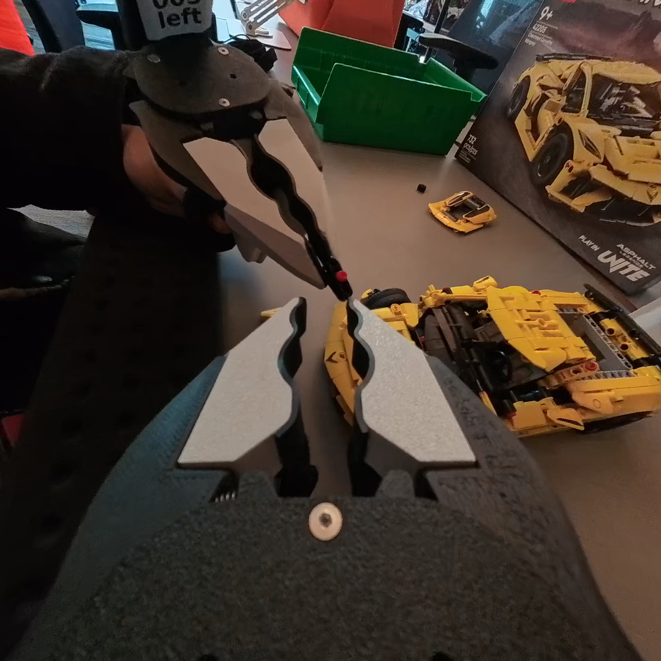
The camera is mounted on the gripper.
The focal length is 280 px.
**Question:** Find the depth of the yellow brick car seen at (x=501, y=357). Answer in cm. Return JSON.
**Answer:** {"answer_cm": 20.3}

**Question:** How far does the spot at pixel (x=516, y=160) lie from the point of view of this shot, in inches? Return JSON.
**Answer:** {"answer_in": 18.1}

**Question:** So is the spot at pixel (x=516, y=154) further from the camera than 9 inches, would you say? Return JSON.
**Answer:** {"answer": true}

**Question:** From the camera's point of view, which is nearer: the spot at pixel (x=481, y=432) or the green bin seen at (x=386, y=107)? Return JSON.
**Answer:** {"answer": "spot at pixel (x=481, y=432)"}

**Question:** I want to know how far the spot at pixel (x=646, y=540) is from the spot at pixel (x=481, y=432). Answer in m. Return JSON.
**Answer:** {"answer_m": 0.250}

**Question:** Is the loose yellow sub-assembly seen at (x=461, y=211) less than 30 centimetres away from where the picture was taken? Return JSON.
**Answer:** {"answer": false}

